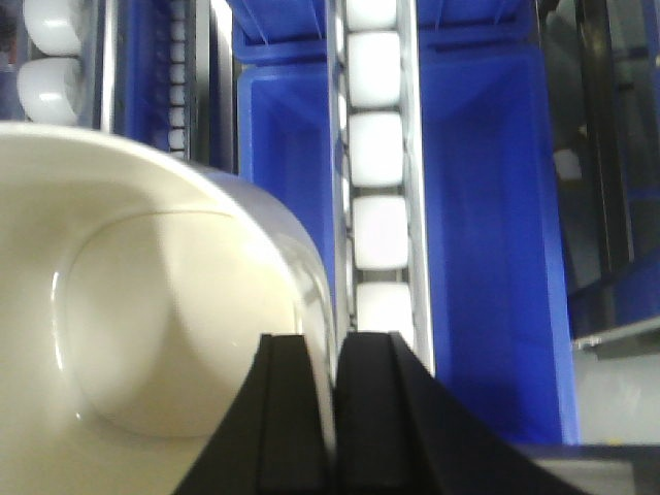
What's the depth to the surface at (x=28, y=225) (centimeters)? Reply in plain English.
The distance between the lens and the surface at (x=28, y=225) is 14.9 cm.
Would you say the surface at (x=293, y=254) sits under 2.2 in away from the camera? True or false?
false
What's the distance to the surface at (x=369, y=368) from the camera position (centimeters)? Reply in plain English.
Seen from the camera, the surface at (x=369, y=368) lies at a depth of 10.1 cm.
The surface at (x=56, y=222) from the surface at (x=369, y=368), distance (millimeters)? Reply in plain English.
In the real scene, the surface at (x=56, y=222) and the surface at (x=369, y=368) are separated by 110 mm, point to point.
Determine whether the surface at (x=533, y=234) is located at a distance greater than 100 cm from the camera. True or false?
false
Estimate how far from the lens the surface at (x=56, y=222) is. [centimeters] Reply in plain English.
In camera coordinates, the surface at (x=56, y=222) has a depth of 15.7 cm.
